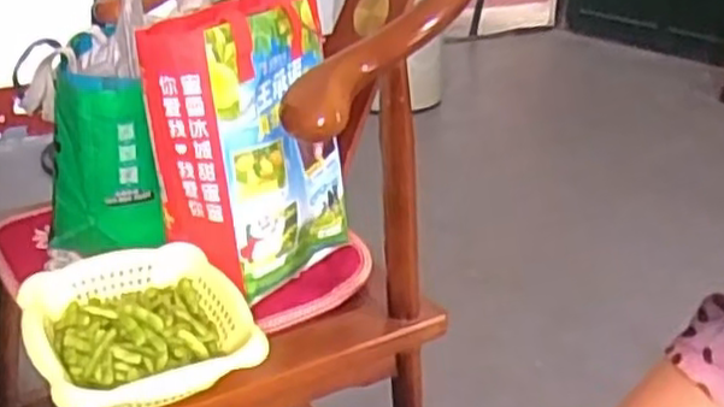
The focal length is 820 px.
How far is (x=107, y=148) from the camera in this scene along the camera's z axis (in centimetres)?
90.2

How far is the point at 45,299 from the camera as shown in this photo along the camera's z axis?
798mm

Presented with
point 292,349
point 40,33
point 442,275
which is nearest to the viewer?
point 292,349

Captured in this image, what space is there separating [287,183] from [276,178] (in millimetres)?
21

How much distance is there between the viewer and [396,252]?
0.916 metres

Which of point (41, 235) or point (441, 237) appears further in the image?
point (441, 237)

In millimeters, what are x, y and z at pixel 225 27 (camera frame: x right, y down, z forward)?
(-139, -179, 813)

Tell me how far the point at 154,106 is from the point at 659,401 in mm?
597

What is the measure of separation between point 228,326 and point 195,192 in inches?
5.75

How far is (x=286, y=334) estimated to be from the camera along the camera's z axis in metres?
0.908

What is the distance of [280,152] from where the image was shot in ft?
2.916

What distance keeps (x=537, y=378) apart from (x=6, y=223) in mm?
963

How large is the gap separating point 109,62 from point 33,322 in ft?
1.262

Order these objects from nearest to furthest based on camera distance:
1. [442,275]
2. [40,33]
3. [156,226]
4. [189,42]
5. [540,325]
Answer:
[189,42] < [156,226] < [540,325] < [442,275] < [40,33]

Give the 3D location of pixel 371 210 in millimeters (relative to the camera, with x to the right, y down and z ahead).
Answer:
(9, 7, 1038)

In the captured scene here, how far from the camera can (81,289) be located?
0.839 metres

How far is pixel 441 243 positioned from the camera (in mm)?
1964

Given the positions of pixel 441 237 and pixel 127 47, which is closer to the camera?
pixel 127 47

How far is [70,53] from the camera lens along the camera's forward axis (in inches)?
37.25

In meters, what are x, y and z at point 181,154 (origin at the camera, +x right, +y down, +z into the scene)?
(-0.191, -0.051, 0.844)

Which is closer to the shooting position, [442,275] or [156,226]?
[156,226]

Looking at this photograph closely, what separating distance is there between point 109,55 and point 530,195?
1397 mm

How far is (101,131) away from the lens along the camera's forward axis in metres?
0.886
